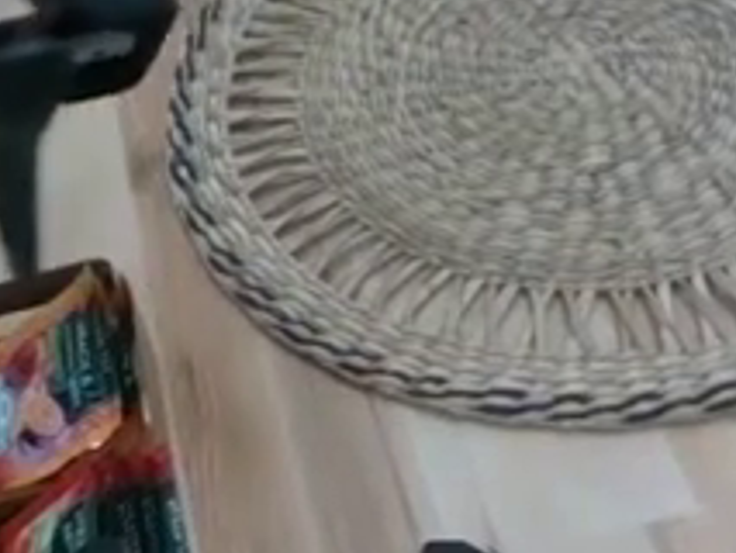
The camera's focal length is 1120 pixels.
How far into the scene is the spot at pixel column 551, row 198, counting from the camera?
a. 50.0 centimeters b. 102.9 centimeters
a

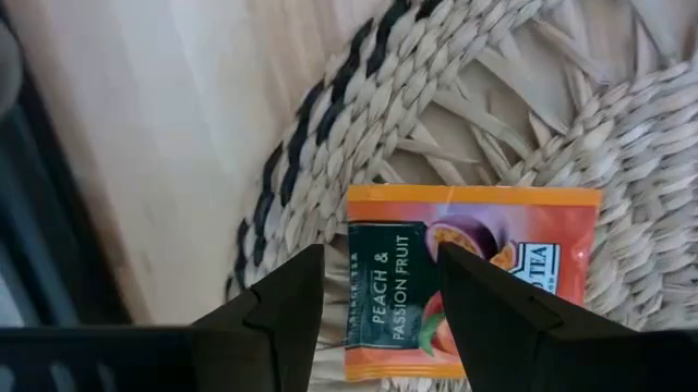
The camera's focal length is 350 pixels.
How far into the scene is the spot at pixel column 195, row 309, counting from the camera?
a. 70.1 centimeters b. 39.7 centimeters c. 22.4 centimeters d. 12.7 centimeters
d

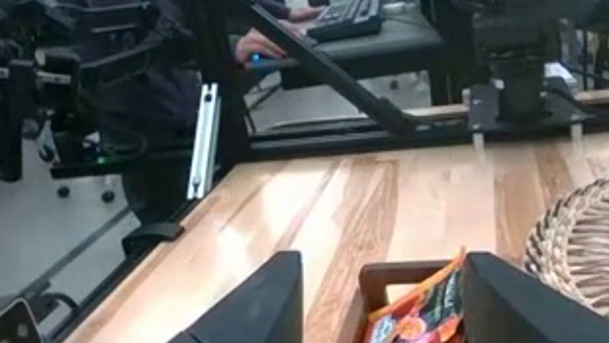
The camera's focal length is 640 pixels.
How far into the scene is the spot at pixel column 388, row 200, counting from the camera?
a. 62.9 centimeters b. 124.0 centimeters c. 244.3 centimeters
a

